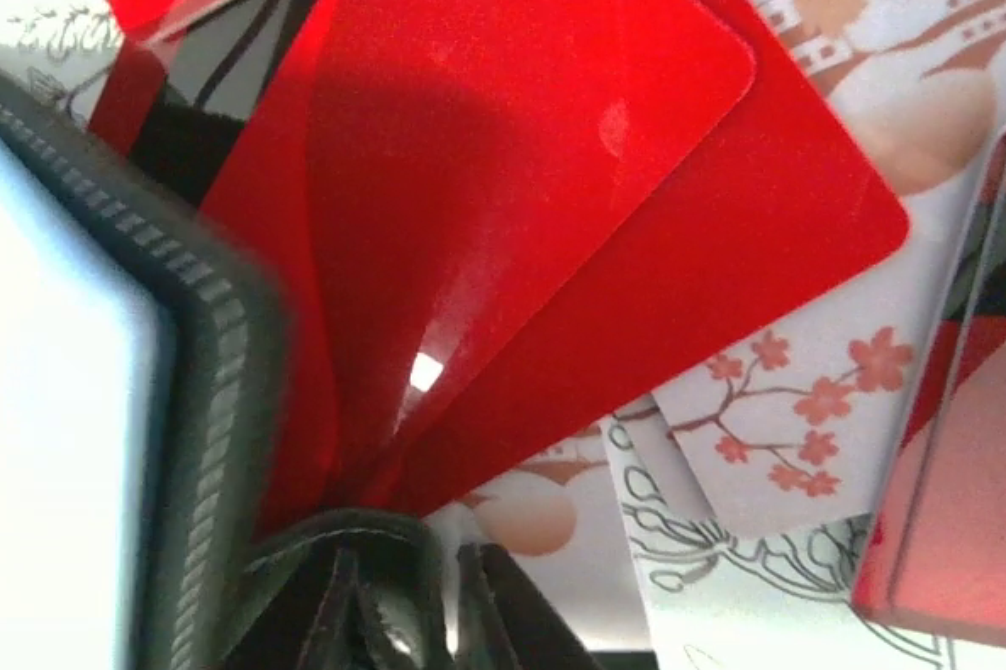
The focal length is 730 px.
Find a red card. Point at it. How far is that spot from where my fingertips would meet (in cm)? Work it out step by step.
Where the fingertips would meet: pixel (418, 584), depth: about 9.5 cm
Red card: pixel (457, 145), depth: about 7.3 cm
Ahead = object depth - fingertip depth = 7.3 - 9.5 = -2.2 cm
Right of the fingertips: about 0.3 cm
Down from the fingertips: about -5.2 cm
Distance = sqrt(ahead^2 + right^2 + down^2) = sqrt((-2.2)^2 + 0.3^2 + (-5.2)^2) = 5.7 cm
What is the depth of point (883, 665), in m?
0.08
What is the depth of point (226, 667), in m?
0.06
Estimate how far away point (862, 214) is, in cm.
6.4
